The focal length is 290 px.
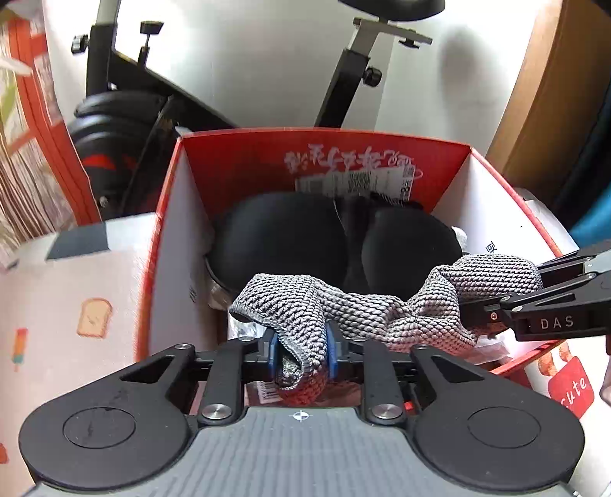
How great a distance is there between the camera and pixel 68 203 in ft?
1.340

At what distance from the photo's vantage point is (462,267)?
0.624 feet

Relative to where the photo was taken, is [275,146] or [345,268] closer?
[345,268]

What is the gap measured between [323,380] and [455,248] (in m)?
0.186

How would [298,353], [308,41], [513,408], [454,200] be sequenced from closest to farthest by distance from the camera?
1. [513,408]
2. [298,353]
3. [454,200]
4. [308,41]

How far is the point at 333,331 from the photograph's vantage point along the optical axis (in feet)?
0.411

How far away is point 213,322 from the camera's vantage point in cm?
21.2

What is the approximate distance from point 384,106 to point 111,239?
965mm

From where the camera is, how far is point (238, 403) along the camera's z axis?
6.3cm

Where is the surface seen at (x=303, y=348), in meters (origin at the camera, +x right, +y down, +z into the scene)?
(-0.001, 0.044, 0.123)

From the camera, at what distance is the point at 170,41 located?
629mm

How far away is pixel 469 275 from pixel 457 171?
0.548ft

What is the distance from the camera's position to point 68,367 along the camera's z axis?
0.611ft

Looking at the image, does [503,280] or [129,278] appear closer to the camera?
[503,280]

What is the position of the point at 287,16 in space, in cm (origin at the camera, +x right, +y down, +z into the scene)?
(-5.1, -69.8, 65.9)

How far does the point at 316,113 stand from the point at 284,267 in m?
0.888

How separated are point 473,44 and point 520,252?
572 millimetres

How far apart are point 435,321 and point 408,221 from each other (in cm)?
10.3

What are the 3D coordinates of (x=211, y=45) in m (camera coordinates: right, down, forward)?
(-0.281, -0.614, 0.676)

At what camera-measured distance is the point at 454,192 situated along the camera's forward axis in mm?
300

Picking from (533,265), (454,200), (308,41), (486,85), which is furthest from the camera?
(308,41)

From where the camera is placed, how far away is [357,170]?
0.894 feet

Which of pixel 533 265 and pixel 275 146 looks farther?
pixel 275 146
